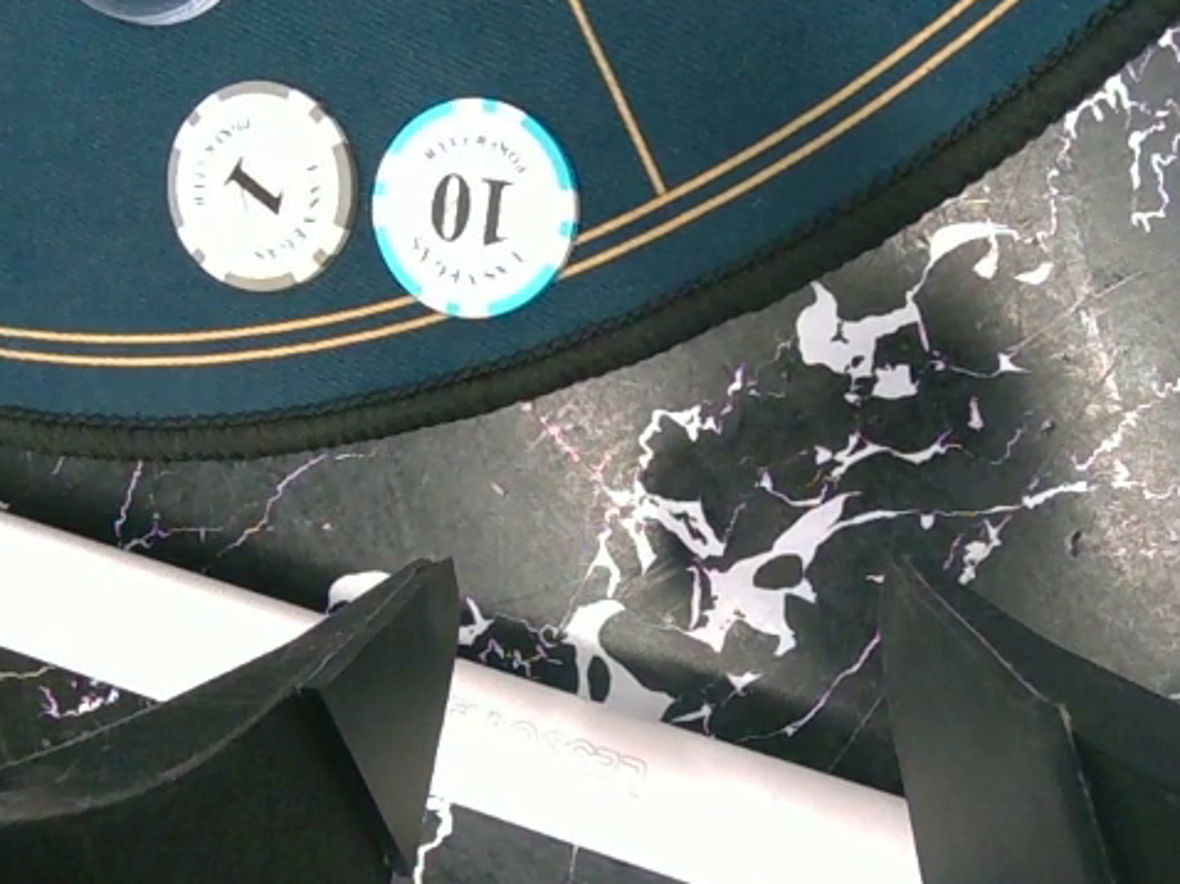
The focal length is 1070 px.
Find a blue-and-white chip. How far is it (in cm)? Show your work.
Pixel: (472, 183)
Edges: (399, 133), (550, 283)
Size in pixels = sqrt((550 - 399)**2 + (283 - 133)**2) = 213 px
Physical size ~ 4.1 cm
Depth = focal length * physical size / size in pixels = 1070 * 4.1 / 213 = 20.6 cm
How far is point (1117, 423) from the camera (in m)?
0.187
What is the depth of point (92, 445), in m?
0.227
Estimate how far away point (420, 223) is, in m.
0.203
